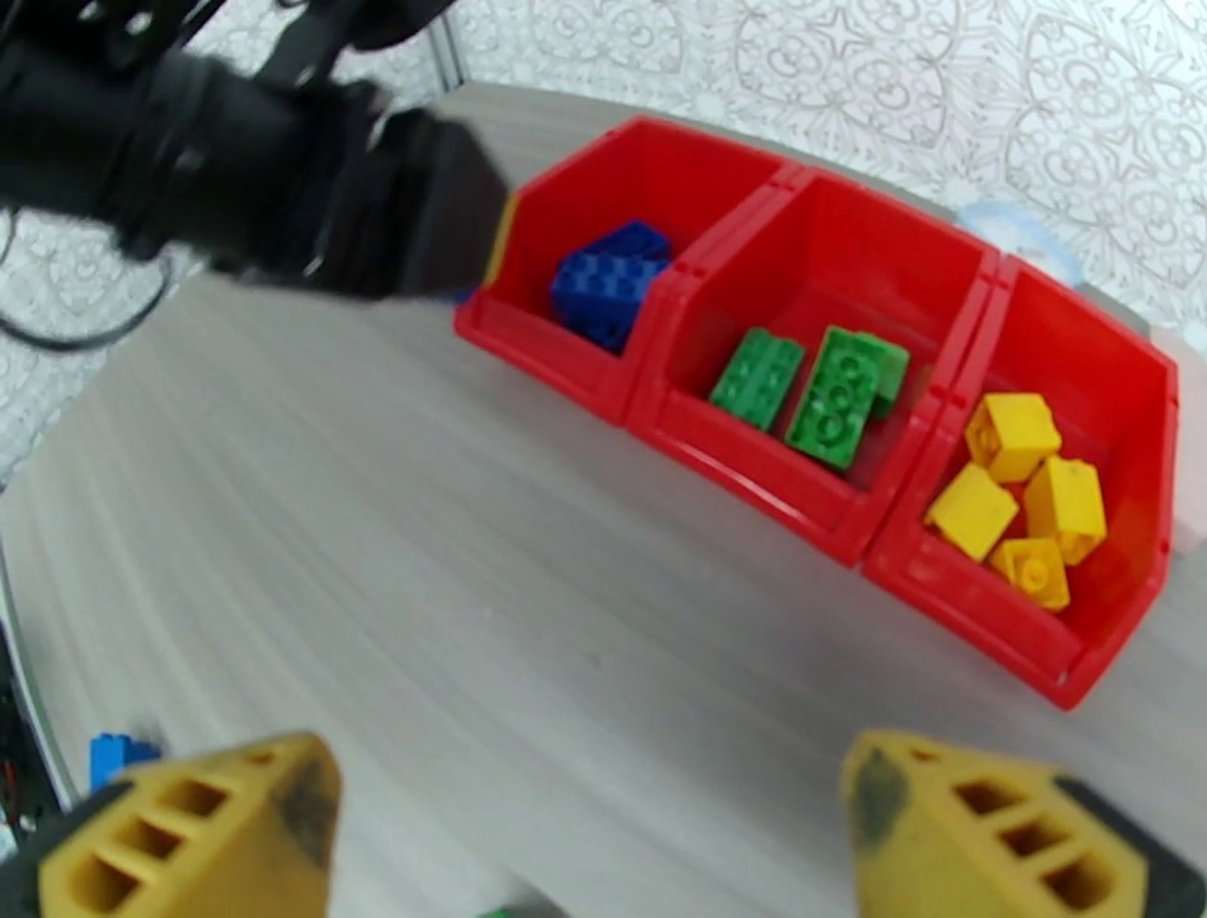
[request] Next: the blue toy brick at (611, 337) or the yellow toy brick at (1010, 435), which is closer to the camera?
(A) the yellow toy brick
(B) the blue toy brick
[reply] (A)
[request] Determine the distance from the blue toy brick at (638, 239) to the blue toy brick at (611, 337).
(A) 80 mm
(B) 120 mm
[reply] (A)
